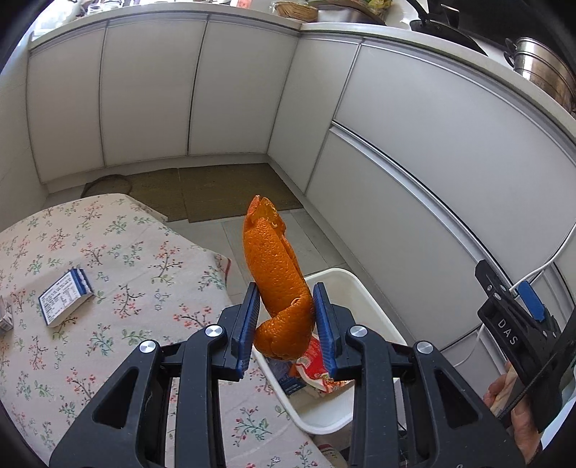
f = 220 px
Q: Estimate depth: the spot at pixel 205,145. I need it in mm. Reply in plain English.
A: Around 904 mm.
Q: Estimate the distance that separates the spot at pixel 205,145 and the spot at pixel 158,175. I need it in mm. Reply in plain English.
A: Close to 256 mm.
Q: distance from camera to the spot at pixel 184,293 (mm)? Reply in plain English.
A: 283 mm from the camera.
Q: How big is the depth gap between the spot at pixel 314,268 and the spot at pixel 203,257 (mm)? Reply in plain English.
A: Around 398 mm, I think.
Q: Is the spot at pixel 158,175 nearer to the camera than the spot at pixel 229,286, or the other way round? Reply in plain English.
A: Looks like the spot at pixel 229,286.
Q: How far away from the viewer does the spot at pixel 149,192 sit (mm)? Reply in plain English.
A: About 781 mm.
